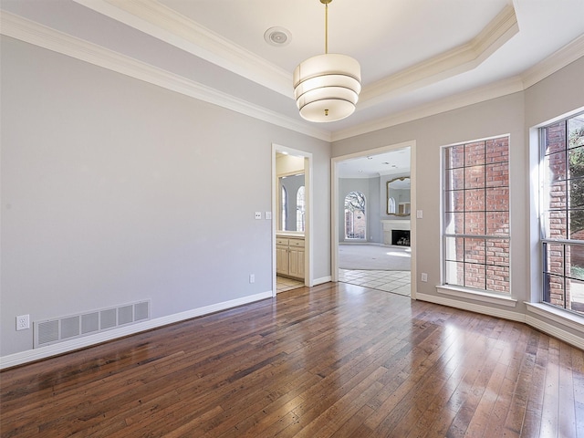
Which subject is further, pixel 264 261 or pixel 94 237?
pixel 264 261

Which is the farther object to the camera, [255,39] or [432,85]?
[432,85]

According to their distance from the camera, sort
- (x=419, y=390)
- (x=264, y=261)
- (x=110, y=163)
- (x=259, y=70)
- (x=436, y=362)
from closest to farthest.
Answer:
(x=419, y=390), (x=436, y=362), (x=110, y=163), (x=259, y=70), (x=264, y=261)

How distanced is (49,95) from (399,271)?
651 centimetres

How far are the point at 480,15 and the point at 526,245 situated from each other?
2.51 metres

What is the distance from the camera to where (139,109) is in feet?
9.52

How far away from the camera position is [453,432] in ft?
5.09

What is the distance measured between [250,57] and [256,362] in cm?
320

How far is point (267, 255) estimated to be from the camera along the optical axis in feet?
13.7

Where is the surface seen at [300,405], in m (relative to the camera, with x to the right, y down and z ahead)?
(0.06, 1.25, 1.78)

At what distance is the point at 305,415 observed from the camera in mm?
1694

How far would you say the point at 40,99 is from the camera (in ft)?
7.70

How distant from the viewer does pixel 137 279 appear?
9.47 ft

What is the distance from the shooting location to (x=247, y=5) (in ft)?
7.61

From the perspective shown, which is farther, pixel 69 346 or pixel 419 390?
pixel 69 346

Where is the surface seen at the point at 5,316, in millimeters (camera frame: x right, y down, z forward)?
(-2365, 803, 2205)

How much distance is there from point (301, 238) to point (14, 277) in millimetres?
3834

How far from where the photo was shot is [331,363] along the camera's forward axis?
2.29 meters

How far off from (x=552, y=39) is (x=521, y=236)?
80.0 inches

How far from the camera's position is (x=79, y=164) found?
2541 mm

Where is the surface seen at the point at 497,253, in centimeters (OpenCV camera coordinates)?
(268, 45, 347)

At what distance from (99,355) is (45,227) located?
1.25m

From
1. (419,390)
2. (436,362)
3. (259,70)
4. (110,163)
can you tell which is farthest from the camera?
(259,70)
